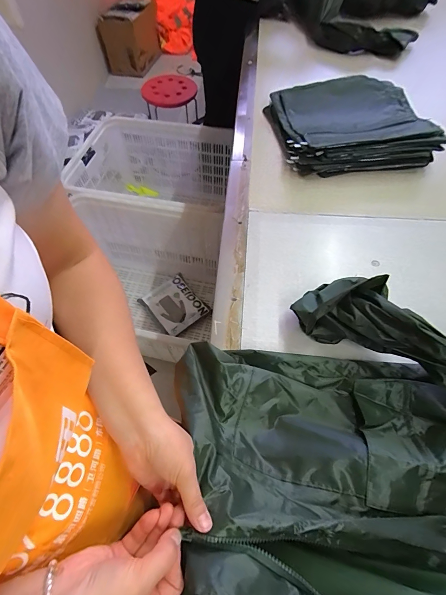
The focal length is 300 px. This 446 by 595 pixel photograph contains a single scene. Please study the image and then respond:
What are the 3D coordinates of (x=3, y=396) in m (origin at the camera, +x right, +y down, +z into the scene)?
(-0.131, 0.059, 0.173)

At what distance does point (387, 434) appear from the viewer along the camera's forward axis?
0.388m

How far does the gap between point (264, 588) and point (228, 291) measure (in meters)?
0.385

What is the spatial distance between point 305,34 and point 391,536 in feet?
4.333

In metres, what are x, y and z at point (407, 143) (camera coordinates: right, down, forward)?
(0.379, -0.316, 0.650)

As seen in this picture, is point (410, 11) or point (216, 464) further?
point (410, 11)

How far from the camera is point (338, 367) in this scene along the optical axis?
0.449 metres

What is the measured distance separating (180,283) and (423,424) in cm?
113.5

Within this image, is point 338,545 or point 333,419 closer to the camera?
point 338,545

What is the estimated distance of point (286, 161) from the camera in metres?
0.706

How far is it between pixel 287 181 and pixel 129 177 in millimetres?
1373

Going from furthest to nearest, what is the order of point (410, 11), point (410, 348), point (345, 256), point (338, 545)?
point (410, 11) > point (345, 256) > point (410, 348) > point (338, 545)

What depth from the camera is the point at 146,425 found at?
280 millimetres

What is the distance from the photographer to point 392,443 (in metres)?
0.368

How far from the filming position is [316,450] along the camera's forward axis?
35.8 cm

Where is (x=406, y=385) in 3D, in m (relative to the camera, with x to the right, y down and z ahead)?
(0.250, 0.121, 0.418)

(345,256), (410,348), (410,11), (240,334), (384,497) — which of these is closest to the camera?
(384,497)

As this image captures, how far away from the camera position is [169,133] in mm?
1595

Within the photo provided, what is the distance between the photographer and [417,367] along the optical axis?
0.435 meters

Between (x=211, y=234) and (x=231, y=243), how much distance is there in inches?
26.79

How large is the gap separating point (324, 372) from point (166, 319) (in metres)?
0.969

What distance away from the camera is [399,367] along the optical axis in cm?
43.9

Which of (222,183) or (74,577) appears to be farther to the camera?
(222,183)
